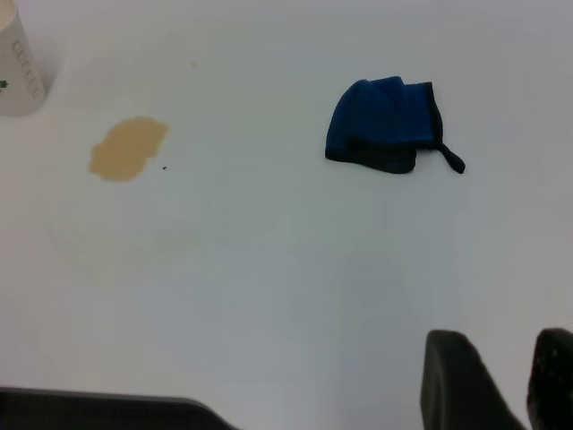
**Question:** Would the blue rag have to move rightward in the picture to reach its centre?
**Answer:** no

**Question:** Pushing it away from the image centre, which direction does the blue rag go: right or left?
**Answer:** right

**Question:** Turning the image 90 degrees clockwise, in which half would the brown stain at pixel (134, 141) land, bottom or top?
**Answer:** top

**Question:** If the centre marker had to be moved to sit on the brown stain, should the marker go left or right?
**Answer:** left

